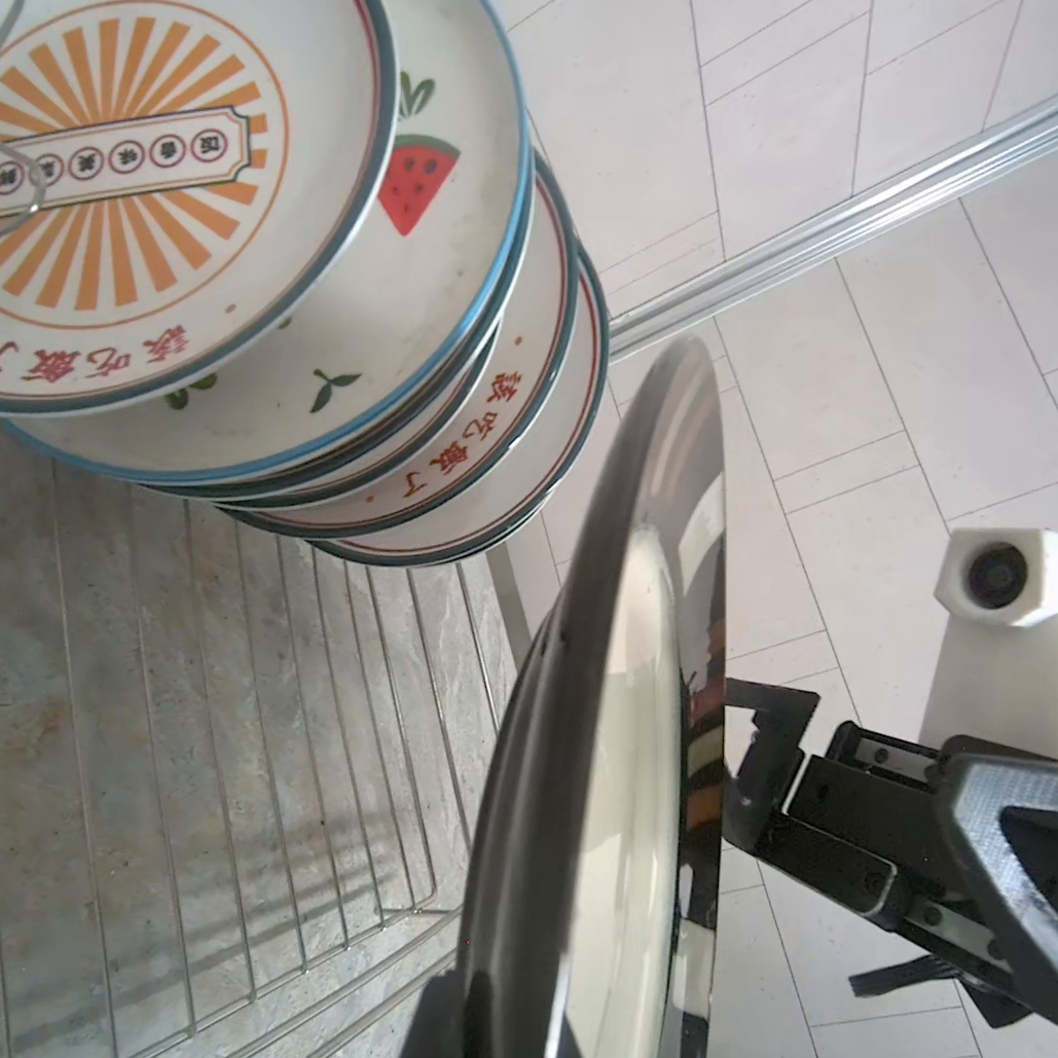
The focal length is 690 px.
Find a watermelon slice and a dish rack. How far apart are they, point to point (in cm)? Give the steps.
Watermelon slice: pixel (422, 155), depth ≈ 23.3 cm
Dish rack: pixel (189, 738), depth ≈ 29.3 cm
Difference in the image plane ≈ 22.0 cm
Depth difference = 29.3 - 23.3 = 6.0 cm
Distance = √(difference in the image plane² + depth difference²) = √(22.0² + 6.0²) = 22.8 cm
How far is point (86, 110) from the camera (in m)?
0.216
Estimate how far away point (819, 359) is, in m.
0.743
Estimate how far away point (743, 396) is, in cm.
77.1
